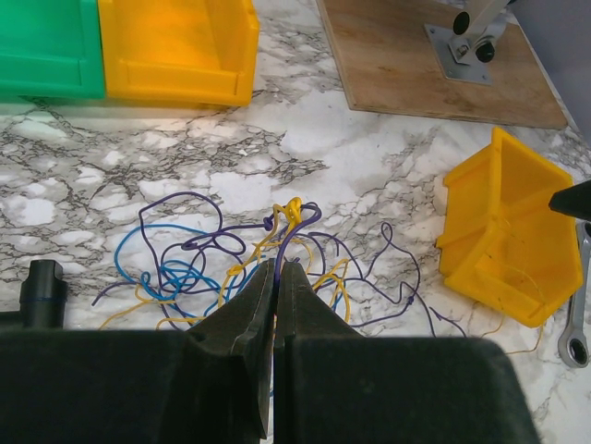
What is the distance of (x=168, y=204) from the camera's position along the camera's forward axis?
11.76 inches

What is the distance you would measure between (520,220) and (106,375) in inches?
20.16

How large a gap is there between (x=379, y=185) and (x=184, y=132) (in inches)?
8.26

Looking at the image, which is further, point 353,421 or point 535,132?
point 535,132

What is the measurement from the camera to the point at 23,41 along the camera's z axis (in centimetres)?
29.7

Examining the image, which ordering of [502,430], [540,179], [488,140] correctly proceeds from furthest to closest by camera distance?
[488,140] > [540,179] > [502,430]

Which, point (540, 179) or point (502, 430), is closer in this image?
point (502, 430)

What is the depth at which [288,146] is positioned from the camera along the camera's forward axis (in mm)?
370

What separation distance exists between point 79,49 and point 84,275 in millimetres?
202

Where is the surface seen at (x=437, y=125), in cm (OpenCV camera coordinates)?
(18.6, -13.5, 48.1)

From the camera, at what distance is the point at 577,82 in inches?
26.03

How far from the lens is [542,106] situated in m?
0.595

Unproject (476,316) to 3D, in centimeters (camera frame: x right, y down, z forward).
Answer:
(19.2, 9.7, 38.6)

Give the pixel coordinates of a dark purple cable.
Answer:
[285,241]

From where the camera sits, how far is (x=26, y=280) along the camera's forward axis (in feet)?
0.734

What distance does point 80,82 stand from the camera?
26.9cm

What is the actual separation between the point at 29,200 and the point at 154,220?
8.6cm

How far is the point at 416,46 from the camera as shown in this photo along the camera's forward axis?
50.5 cm
